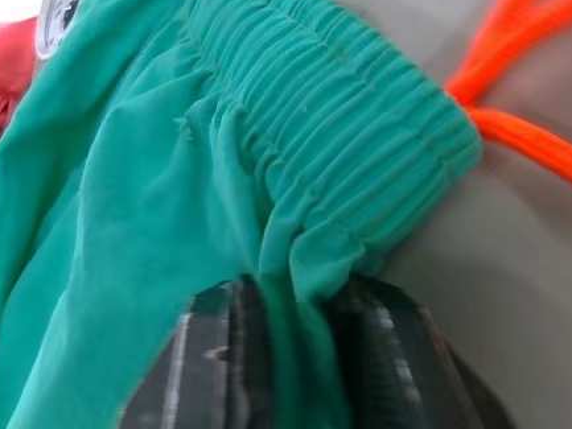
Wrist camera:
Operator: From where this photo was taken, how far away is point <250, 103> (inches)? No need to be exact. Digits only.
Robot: 4
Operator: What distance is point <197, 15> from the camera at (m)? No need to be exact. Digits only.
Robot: 0.15
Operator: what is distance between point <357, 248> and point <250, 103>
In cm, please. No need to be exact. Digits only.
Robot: 4
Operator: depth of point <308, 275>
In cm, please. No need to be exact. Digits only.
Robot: 8
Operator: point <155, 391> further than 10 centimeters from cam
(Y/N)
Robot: N.
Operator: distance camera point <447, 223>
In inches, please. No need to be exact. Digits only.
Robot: 3
